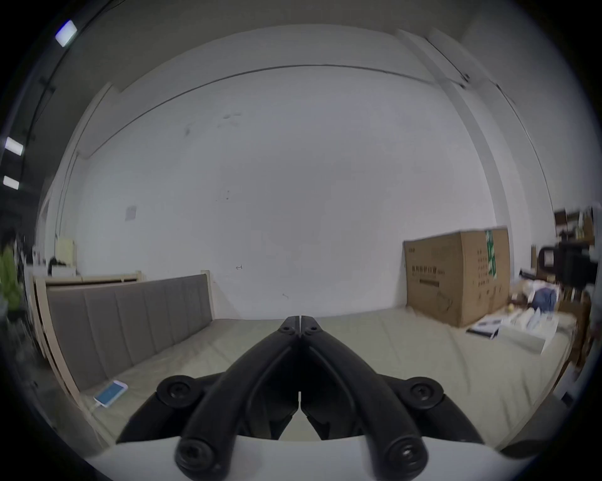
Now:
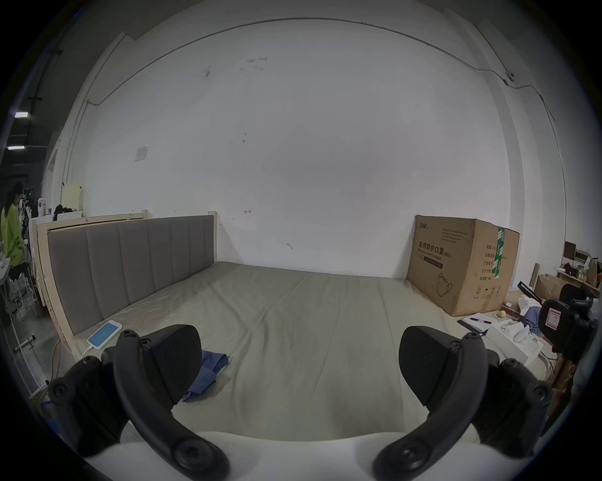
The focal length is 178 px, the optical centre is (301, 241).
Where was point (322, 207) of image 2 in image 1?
[310, 253]
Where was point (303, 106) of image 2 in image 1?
[279, 158]
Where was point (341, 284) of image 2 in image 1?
[342, 325]
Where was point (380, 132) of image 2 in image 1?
[353, 170]
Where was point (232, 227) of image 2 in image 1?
[225, 284]
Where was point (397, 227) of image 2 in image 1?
[387, 257]
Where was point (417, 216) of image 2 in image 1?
[404, 243]
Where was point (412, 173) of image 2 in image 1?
[391, 202]
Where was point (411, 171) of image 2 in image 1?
[389, 200]
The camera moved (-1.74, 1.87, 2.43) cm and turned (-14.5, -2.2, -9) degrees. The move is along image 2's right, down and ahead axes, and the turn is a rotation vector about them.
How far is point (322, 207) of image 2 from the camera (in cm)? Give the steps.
Same point in image 1: (310, 253)
Lens distortion: small
Corrected for the turn = (310, 253) rotated by (14.5, 2.2, 9) degrees = (319, 210)
Disparity in x = 319 - 322 = -3 px, too small to triangulate
Estimated depth: about 121.4 cm
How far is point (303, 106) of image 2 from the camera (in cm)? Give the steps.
Same point in image 1: (279, 158)
Lens distortion: too large to triangulate
Estimated depth: about 110.4 cm
